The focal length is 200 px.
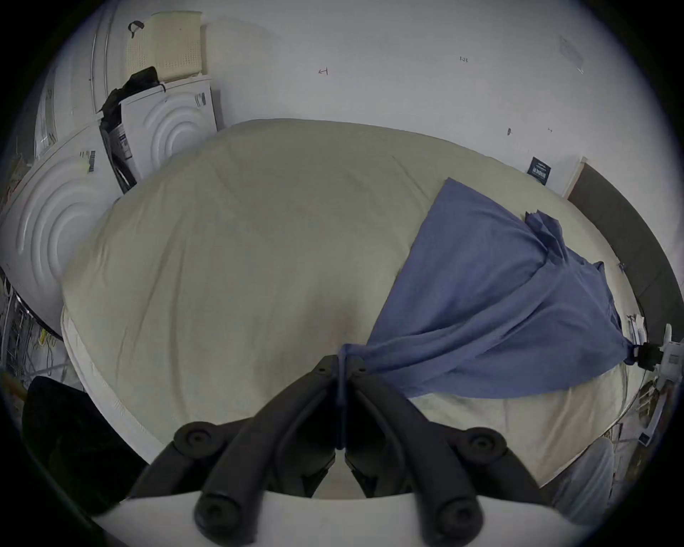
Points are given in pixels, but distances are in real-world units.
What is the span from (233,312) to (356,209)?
0.201 metres

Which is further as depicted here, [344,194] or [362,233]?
[344,194]

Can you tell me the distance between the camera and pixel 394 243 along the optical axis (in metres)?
0.234

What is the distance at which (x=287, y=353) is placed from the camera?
0.508ft

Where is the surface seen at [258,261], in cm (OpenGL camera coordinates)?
(-9.2, 1.4, -21.0)

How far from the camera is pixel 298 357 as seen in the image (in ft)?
0.505

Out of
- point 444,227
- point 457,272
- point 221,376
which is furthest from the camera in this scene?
point 444,227

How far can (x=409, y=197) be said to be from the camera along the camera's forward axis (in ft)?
0.995

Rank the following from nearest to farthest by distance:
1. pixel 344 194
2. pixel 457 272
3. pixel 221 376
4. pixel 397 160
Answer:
pixel 221 376, pixel 457 272, pixel 344 194, pixel 397 160

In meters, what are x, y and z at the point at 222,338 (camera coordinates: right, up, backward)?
(-0.109, -0.059, -0.158)

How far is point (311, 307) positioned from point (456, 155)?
72.3cm

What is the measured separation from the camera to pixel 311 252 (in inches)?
8.61

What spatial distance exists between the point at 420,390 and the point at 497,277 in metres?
0.176

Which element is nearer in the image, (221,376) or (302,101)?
(221,376)

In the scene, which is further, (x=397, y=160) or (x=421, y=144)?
(x=421, y=144)

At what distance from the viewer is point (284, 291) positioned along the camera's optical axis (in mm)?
189

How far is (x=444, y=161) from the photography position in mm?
476

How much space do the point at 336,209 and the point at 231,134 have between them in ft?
2.432

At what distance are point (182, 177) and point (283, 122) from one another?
601 millimetres

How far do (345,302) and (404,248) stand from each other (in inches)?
3.93

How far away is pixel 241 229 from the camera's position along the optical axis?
9.38 inches

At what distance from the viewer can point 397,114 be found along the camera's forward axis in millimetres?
745

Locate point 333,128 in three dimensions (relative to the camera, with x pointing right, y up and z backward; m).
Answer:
(-0.034, 0.559, -0.641)
